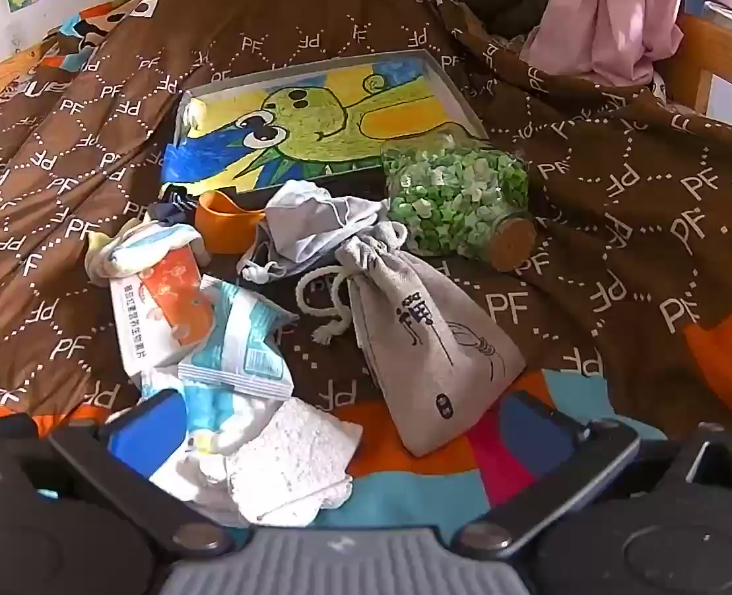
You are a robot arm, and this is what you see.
How much distance separates the camera from point (470,558)?
Answer:
roughly 5.6 centimetres
Point (257,421) or point (163,187), which one's closer?
Answer:
point (257,421)
Check if point (694,3) is closer to camera than point (532,422).
Answer:
no
How far does point (238,13) lie from the point of view of this shot?
Answer:
roughly 69.6 centimetres
Estimate the camera's range to point (266,41).
Answer:
roughly 69.1 centimetres
